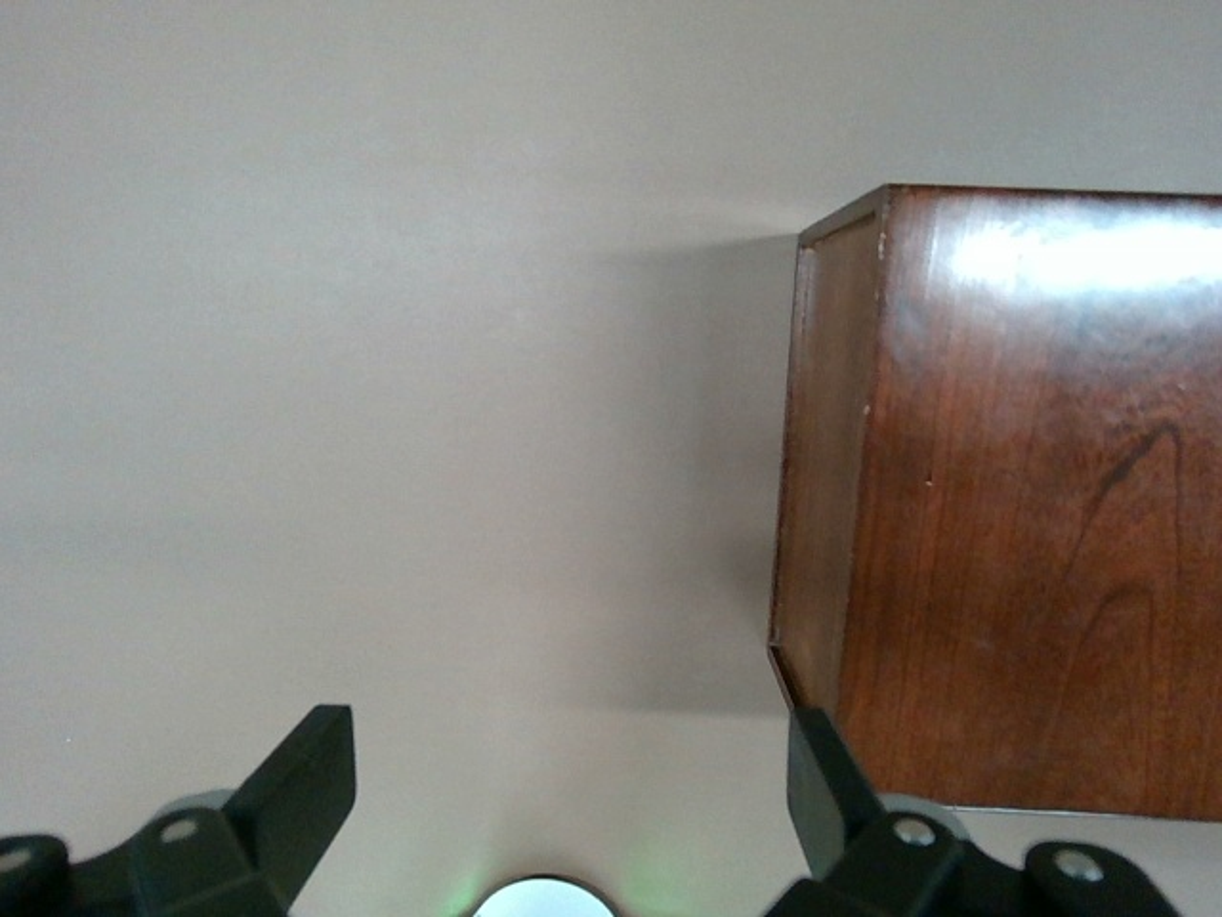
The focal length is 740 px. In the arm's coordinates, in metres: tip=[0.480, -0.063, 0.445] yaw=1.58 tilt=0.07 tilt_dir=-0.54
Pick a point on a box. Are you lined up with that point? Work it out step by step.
Box: pixel (1032, 497)
Going straight down, the gripper lands at: (625, 461)
Gap right in the image ≈ 0.223 m
Gap up in the image ≈ 0.007 m, after correcting for the viewing angle (in raw pixels, the point is below the landing spot)
Image right, in the arm's axes = (cos(yaw), sin(yaw)) = (cos(1.58), sin(1.58)) = (-0.009, 1.000)
Image up, in the arm's axes = (-sin(yaw), cos(yaw)) = (-1.000, -0.009)
Move = gap right × image right + gap up × image up = 0.223 × (-0.009, 1.000) + 0.007 × (-1.000, -0.009) = (-0.009, 0.223) m
New position = tip + move = (0.480, -0.063) + (-0.009, 0.223) = (0.471, 0.160) m
Length of the move = √((-0.009)² + 0.223²) = 0.223 m
Lined up (within 0.02 m)? 0.223 ≥ 0.02, so no
